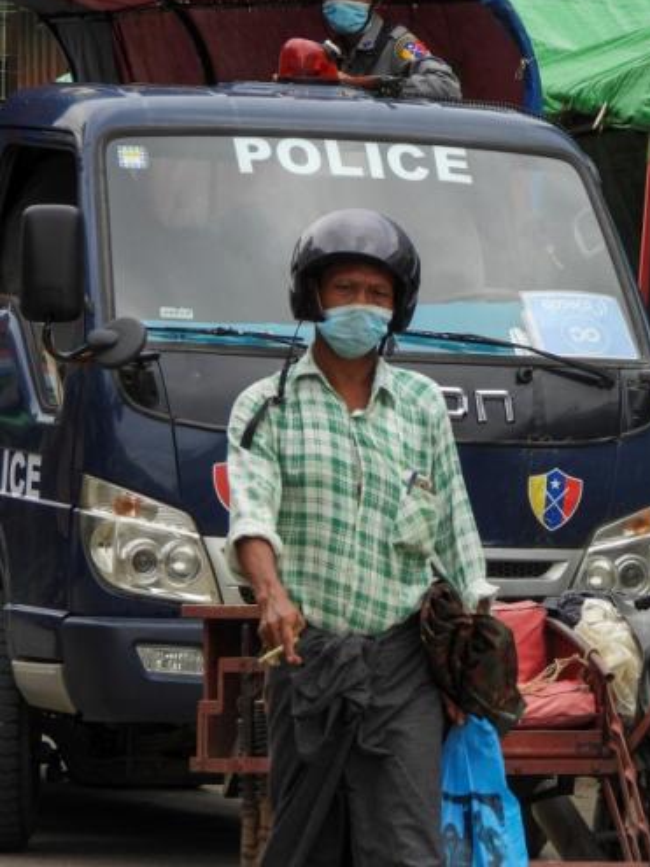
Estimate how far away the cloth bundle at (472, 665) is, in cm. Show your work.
Edges: (448, 582), (479, 718)
Actual size ≈ 27.5 cm
Size in the image = √((479 − 448)² + (718 − 582)²) = 139 px
Focal length ≈ 5330 px
Depth = focal length × actual size ÷ size in the image = 5330 × 27.5 ÷ 139 = 1054.5 cm
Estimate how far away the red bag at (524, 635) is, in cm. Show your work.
Edges: (498, 601), (528, 682)
Actual size ≈ 22.4 cm
Size in the image = √((528 − 498)² + (682 − 601)²) = 86 px
Depth = focal length × actual size ÷ size in the image = 5330 × 22.4 ÷ 86 = 1388.3 cm
